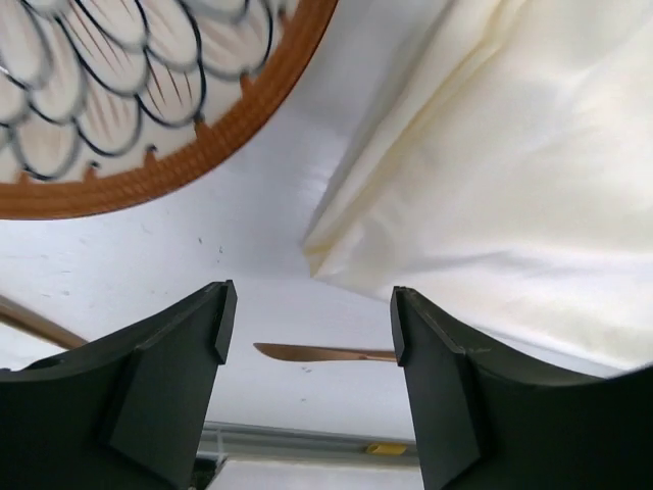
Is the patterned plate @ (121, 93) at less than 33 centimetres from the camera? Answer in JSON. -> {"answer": true}
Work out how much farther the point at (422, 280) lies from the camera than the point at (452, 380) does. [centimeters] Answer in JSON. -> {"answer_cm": 15.3}
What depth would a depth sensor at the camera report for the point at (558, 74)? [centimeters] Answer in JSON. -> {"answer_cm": 16.0}
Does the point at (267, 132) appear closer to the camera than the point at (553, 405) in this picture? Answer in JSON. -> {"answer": false}
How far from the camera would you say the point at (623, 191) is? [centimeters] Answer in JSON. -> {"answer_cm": 21.0}
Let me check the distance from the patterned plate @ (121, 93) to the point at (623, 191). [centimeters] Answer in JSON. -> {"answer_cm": 24.0}
